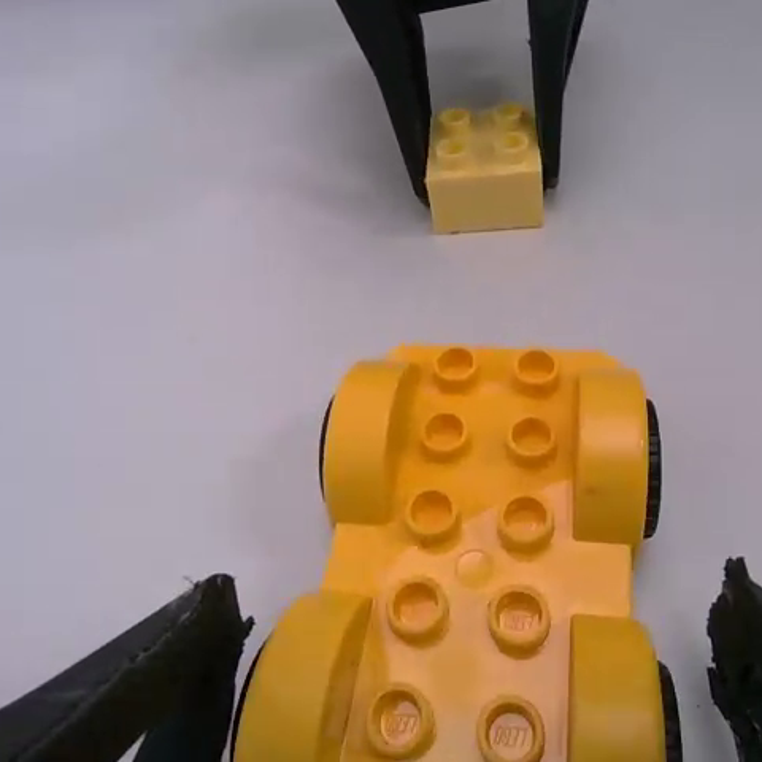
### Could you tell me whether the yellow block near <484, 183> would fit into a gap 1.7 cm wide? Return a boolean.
false

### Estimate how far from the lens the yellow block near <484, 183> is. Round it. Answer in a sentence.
From the viewpoint of this photo, the yellow block near <484, 183> is 17 cm away.

